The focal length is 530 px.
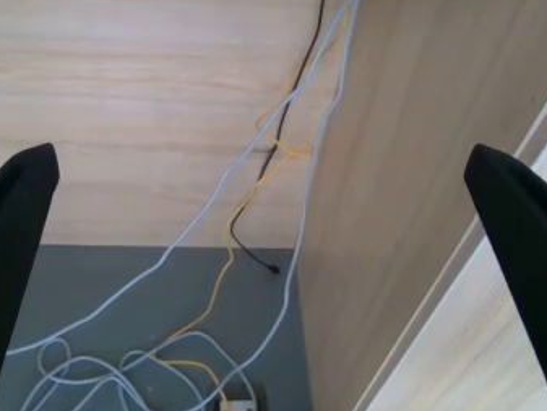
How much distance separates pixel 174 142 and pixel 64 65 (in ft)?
0.81

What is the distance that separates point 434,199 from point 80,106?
666mm

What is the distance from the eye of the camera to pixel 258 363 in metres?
1.14

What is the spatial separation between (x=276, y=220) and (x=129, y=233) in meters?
0.34

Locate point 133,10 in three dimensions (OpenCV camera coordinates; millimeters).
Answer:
(-220, -307, 841)

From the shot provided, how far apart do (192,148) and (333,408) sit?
52.9 cm

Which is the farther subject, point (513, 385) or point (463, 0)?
point (513, 385)

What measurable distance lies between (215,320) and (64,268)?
36.3 cm

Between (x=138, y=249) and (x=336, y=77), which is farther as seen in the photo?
(x=138, y=249)

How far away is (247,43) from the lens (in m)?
0.89

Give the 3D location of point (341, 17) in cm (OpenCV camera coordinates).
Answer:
(10.4, -29.0, 84.9)

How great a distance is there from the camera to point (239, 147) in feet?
3.48

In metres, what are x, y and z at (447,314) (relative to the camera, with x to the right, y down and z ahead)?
(0.174, 0.110, 0.578)

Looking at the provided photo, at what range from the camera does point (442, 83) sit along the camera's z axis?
565 millimetres

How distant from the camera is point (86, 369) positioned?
3.579 feet

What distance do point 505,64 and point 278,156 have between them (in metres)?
0.66

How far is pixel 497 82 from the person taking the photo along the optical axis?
0.46 m

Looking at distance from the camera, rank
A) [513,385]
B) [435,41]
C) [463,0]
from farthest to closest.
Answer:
[513,385]
[435,41]
[463,0]

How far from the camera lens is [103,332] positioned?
1.14m

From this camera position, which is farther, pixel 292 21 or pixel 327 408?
pixel 327 408

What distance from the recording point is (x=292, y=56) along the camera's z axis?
3.001ft

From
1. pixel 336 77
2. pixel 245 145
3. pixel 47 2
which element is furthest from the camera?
pixel 245 145

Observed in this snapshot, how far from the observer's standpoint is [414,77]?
2.073 feet
